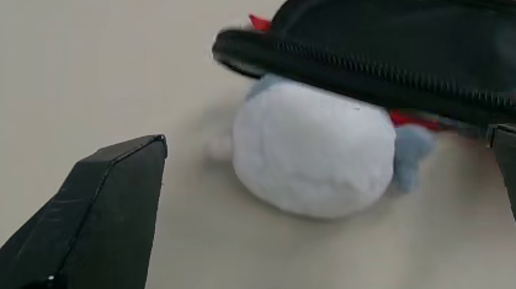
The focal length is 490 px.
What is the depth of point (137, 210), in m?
0.09
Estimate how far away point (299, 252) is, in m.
0.21
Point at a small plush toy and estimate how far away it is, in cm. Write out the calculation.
Position in the image: (318, 153)
Edges: (233, 126), (414, 187)
Span in the image = sqrt((414 - 233)^2 + (187 - 126)^2) = 191 px
Real span ≈ 8.3 cm
Distance = focal length * real span / span in the image = 490 * 8.3 / 191 = 21.3 cm
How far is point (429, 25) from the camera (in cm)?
32.9
